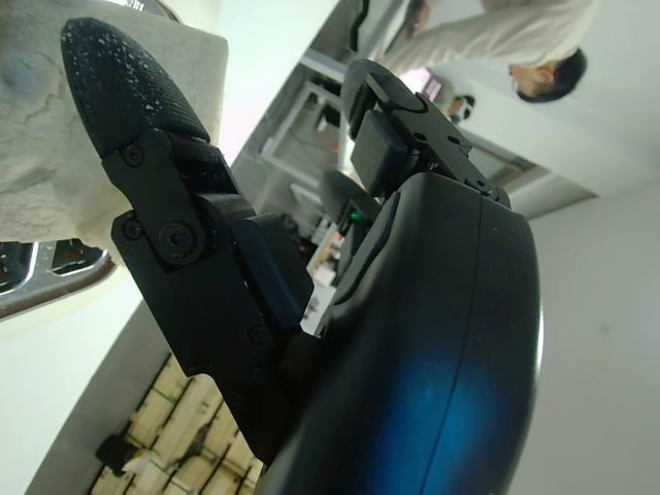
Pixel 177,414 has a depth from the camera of 2.78 metres.
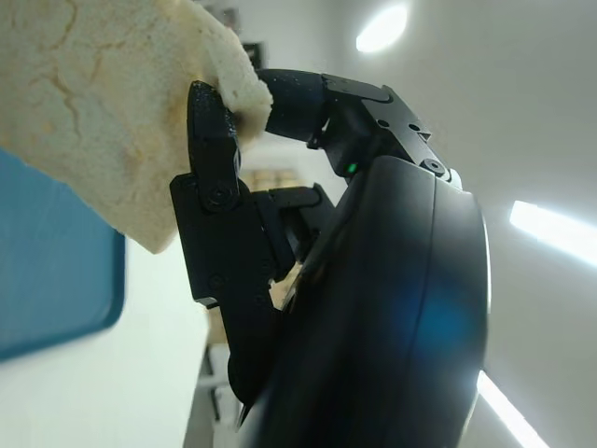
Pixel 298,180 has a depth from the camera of 3.65 metres.
